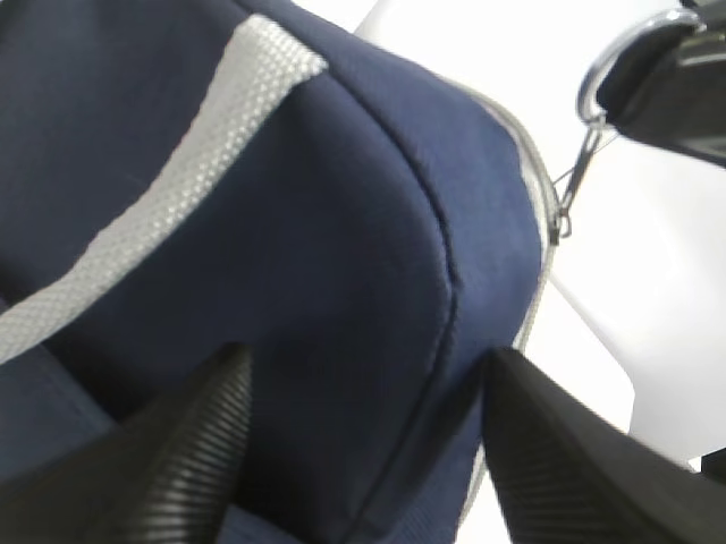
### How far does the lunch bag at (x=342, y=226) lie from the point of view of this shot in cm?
11.0

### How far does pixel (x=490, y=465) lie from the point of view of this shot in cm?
11.3

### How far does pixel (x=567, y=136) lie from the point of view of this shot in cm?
67.4

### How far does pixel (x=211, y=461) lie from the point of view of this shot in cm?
9.1

